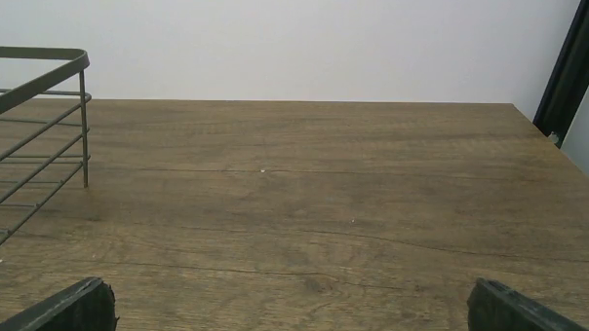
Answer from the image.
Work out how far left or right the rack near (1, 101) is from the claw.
Left: 0.169 metres
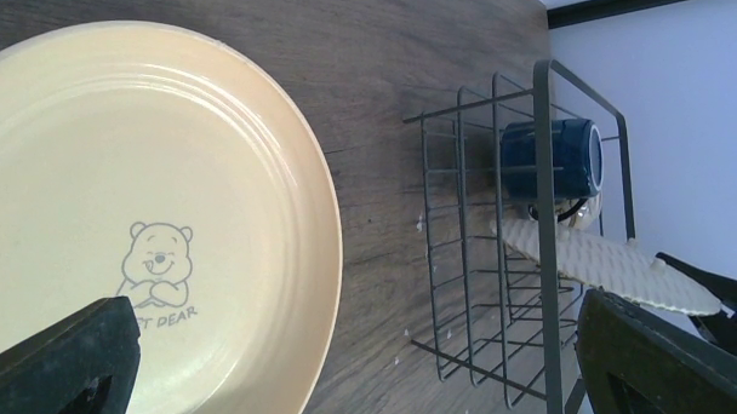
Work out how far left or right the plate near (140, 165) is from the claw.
Left: 0.091 metres
